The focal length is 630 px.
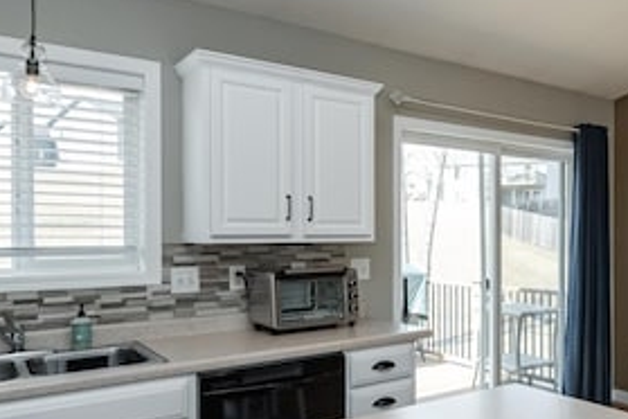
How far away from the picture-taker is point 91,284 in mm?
2835

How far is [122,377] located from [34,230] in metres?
0.88

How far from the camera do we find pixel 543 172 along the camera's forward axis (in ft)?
14.1

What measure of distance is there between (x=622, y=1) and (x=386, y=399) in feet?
8.26

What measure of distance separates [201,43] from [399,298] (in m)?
1.67

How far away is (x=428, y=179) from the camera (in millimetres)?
3873

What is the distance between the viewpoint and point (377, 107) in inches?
141

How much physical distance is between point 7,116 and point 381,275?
6.09 feet

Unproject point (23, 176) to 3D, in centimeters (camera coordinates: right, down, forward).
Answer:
(-111, -12, 287)

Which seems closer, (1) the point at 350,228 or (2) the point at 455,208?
(1) the point at 350,228

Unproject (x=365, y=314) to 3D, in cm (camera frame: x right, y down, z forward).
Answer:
(31, 58, 347)

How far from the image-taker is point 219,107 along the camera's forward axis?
2.82m

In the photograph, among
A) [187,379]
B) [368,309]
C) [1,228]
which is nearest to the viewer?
[187,379]

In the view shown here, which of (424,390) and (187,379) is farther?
(424,390)

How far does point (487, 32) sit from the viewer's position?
3.54m

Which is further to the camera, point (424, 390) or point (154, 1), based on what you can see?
point (424, 390)

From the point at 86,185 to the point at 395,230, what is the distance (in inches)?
60.8

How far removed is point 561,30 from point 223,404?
109 inches

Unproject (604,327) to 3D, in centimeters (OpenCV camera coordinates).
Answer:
(213, 87, 423)

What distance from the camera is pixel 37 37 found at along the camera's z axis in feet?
9.30

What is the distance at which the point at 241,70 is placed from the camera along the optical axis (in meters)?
2.86

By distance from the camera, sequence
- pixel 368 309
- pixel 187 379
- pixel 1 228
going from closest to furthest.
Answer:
pixel 187 379, pixel 1 228, pixel 368 309

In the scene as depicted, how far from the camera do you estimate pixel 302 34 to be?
3388 mm
